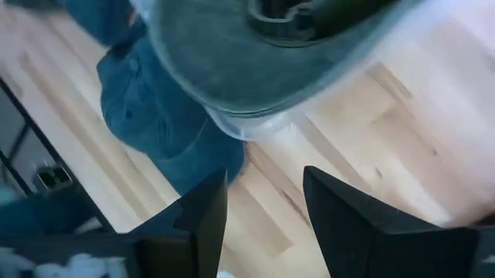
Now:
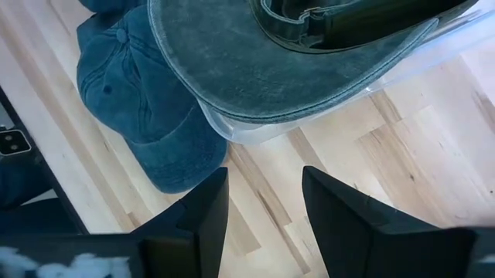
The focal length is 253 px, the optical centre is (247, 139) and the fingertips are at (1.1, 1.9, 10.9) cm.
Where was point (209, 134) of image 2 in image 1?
[225, 142]
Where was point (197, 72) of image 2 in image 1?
[201, 81]
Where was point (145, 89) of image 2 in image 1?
[160, 109]
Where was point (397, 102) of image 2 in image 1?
[402, 78]
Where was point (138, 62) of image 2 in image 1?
[151, 85]
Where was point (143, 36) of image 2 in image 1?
[153, 62]
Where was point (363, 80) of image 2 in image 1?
[347, 61]
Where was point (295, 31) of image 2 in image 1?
[286, 29]
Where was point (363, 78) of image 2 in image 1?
[348, 58]
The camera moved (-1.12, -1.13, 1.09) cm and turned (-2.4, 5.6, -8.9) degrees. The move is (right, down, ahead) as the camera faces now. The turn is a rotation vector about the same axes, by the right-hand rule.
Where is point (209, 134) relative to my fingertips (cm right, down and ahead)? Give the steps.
Match in image 1: (225, 142)
Lens distortion: small
With the camera's turn undone = (225, 142) rotated by (2.4, -5.6, 8.9) degrees = (200, 126)
Disparity in x = 200 - 209 = -9 px, too small to triangulate
Depth ≈ 32.2 cm
Right of the camera = (x - centre x) × depth / focal length = (209 - 247) × 32.2 / 253 = -4.8 cm
Down from the camera = (y - centre y) × depth / focal length = (134 - 139) × 32.2 / 253 = -0.6 cm
Offset = (right, down, depth) - fingertips = (-4.8, -0.6, 32.2) - (1.1, 1.9, 10.9) = (-5.9, -2.5, 21.3) cm
Between the fingers? no
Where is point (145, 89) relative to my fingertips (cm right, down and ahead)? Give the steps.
Match in image 1: (160, 109)
Lens distortion: small
With the camera's turn undone = (160, 109) rotated by (2.4, -5.6, 8.9) degrees = (138, 81)
Disparity in y = 81 - 89 = -8 px, too small to triangulate
Depth ≈ 28.6 cm
Right of the camera ≈ -11.7 cm
Down from the camera ≈ -5.8 cm
Offset = (right, down, depth) - fingertips = (-11.7, -5.8, 28.6) - (1.1, 1.9, 10.9) = (-12.8, -7.7, 17.7) cm
Between the fingers? no
